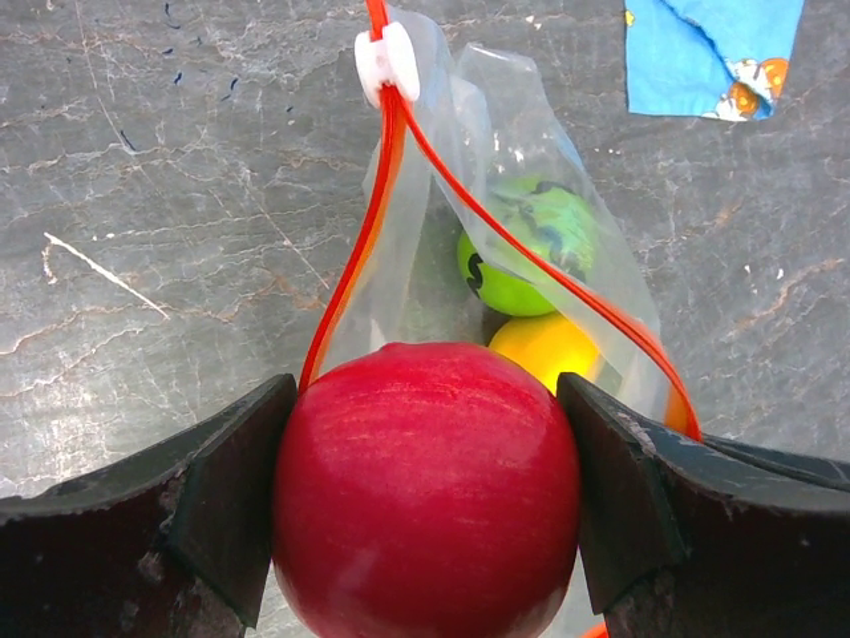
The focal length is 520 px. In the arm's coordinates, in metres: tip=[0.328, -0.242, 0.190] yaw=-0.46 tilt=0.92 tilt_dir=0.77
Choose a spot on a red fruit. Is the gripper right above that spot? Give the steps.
Red fruit: pixel (426, 481)
Spot straight below the gripper: (424, 385)
Gap right in the picture ≈ -0.019 m
Gap up in the picture ≈ -0.011 m
Picture right, in the arm's axes = (cos(yaw), sin(yaw)) = (cos(-0.46), sin(-0.46)) = (0.896, -0.444)
Picture up, in the arm's axes = (-sin(yaw), cos(yaw)) = (0.444, 0.896)
Move = gap right × picture right + gap up × picture up = -0.019 × (0.896, -0.444) + (-0.011) × (0.444, 0.896) = (-0.022, -0.001) m
Goal = tip + move = (0.328, -0.242) + (-0.022, -0.001) = (0.306, -0.243) m
Distance to move = √((-0.022)² + (-0.001)²) = 0.022 m
Lined up (within 0.02 m)? 0.022 ≥ 0.02, so no
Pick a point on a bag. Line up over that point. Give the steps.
Bag: pixel (492, 293)
Spot straight below the gripper: (424, 385)
Gap right in the picture ≈ 0.100 m
Gap up in the picture ≈ 0.028 m
Picture right, in the arm's axes = (cos(yaw), sin(yaw)) = (cos(-0.46), sin(-0.46)) = (0.896, -0.444)
Picture up, in the arm's axes = (-sin(yaw), cos(yaw)) = (0.444, 0.896)
Move = gap right × picture right + gap up × picture up = 0.100 × (0.896, -0.444) + 0.028 × (0.444, 0.896) = (0.102, -0.019) m
Goal = tip + move = (0.328, -0.242) + (0.102, -0.019) = (0.430, -0.261) m
Distance to move = √(0.102² + (-0.019)²) = 0.104 m
Lined up to begin with (within 0.02 m)? 0.104 ≥ 0.02, so no
